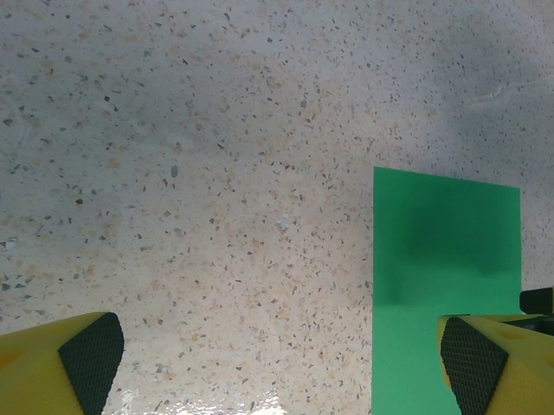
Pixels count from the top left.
Prompt: How much more forward travel do the fingers need to be level with the green sheet located at 447,238, in centimetres?
Response: About 15.3 centimeters.

Prompt: Could you work out how far sideways the hand needs to shift to line up with the green sheet located at 447,238, in centimetres?
Response: Looks like 12.6 centimeters right.

